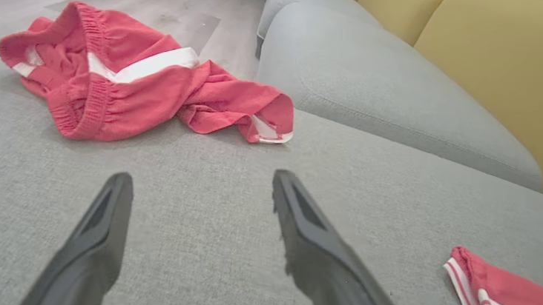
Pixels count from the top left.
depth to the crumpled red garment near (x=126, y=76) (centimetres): 28.9
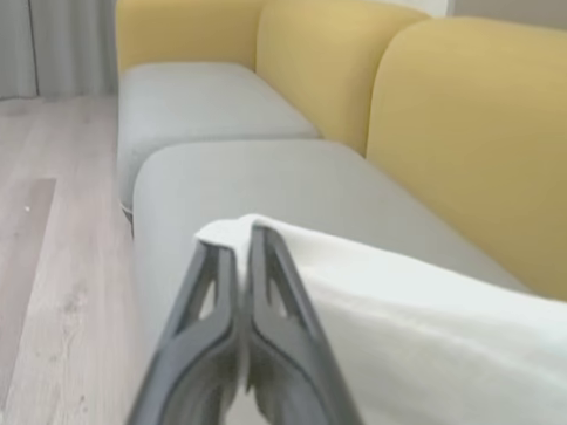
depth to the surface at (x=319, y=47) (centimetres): 177.9
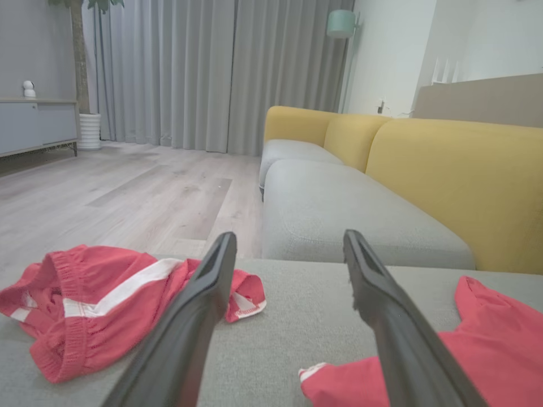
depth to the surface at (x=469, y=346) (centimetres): 24.8
